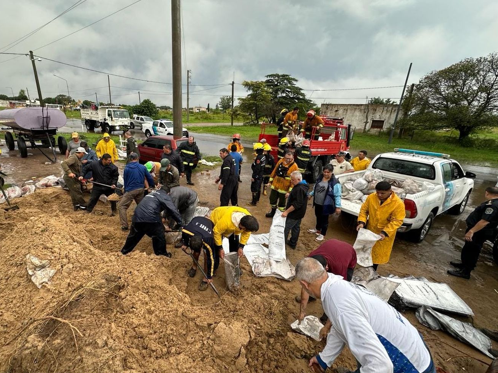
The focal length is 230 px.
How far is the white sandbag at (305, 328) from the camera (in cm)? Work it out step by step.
Edges: (290, 325), (321, 339)
Physical size ≈ 37.3 cm
Size in pixels = √((321 − 290)² + (339 − 325)²) = 34 px
Distance = focal length × physical size / size in pixels = 230 × 37.3 / 34 = 252.3 cm
